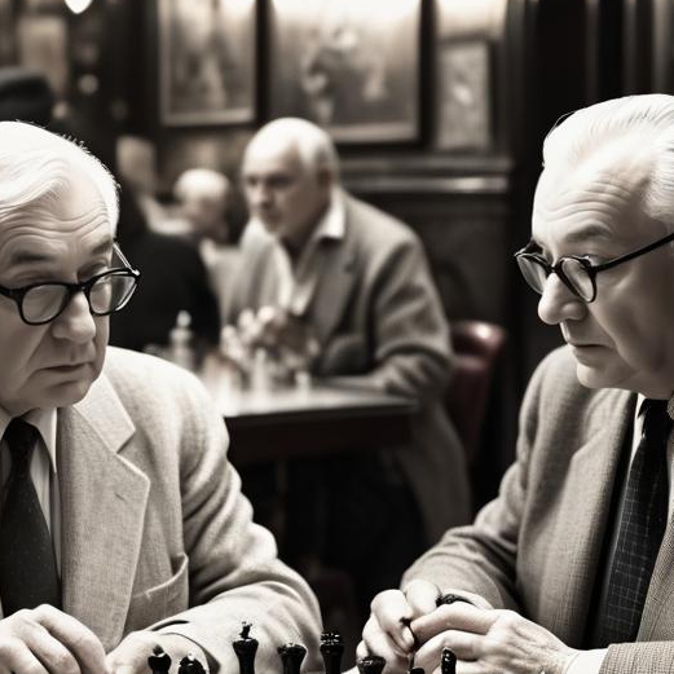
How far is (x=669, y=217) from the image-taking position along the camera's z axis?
240 cm

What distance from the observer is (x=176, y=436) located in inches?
110

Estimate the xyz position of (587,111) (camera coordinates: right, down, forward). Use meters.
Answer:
(0.36, -0.33, 2.48)

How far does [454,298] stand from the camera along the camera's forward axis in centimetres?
818

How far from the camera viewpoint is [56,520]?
2.63m

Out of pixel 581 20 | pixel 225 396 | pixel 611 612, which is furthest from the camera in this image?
pixel 581 20

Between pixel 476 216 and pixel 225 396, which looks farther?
pixel 476 216

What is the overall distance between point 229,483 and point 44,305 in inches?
21.0

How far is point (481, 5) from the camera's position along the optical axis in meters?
8.14

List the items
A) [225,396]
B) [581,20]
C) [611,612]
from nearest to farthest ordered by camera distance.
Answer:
[611,612] < [225,396] < [581,20]

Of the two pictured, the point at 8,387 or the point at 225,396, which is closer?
the point at 8,387

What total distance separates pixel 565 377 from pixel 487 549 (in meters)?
0.31

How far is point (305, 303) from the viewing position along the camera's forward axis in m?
6.17

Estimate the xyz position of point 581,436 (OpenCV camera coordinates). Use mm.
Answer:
(393, 160, 2754)

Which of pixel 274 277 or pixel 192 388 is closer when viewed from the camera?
pixel 192 388

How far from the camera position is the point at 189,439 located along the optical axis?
283 cm

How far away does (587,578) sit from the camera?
260 centimetres

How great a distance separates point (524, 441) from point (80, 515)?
0.76 m

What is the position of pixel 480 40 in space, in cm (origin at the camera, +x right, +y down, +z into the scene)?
(68, -141, 816)

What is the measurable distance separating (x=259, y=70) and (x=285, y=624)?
8.04 m

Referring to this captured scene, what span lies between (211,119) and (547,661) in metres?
9.19

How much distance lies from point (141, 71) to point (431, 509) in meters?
7.19

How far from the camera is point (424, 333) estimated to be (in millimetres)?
5980
